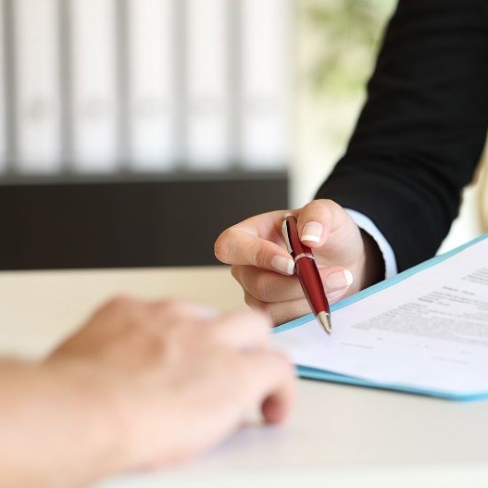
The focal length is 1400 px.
Prompt: What is the distance between the camera and the red ballpoint pen seen at (x=306, y=272)?
(A) 55.3 centimeters
(B) 90.2 centimeters
(C) 33.9 centimeters
(D) 147.3 centimeters
Response: B

